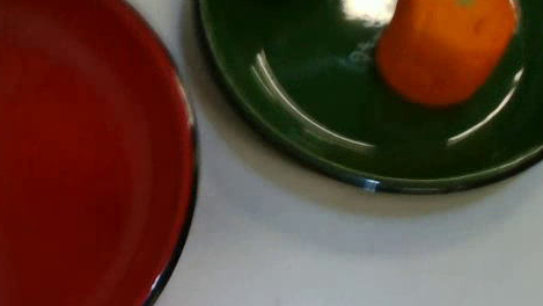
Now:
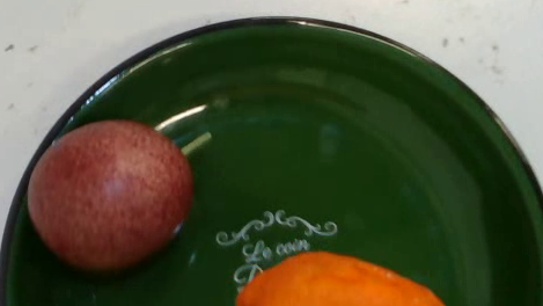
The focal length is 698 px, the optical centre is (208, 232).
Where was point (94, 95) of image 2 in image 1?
out of view
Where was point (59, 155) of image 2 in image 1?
out of view
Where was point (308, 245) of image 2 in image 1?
hidden
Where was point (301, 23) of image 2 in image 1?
out of view
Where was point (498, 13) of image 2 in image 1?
out of view
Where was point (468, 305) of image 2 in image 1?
[536, 62]
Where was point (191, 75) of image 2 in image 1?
out of view
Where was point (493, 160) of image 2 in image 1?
out of view
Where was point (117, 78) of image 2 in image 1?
out of view
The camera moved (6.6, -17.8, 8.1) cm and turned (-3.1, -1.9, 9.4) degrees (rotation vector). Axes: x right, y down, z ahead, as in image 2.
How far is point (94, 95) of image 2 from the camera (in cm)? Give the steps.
Match in image 1: out of view, so can't triangulate
Estimated depth ≈ 30.6 cm
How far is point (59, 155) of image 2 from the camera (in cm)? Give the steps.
Match in image 1: out of view, so can't triangulate
Estimated depth ≈ 27.2 cm
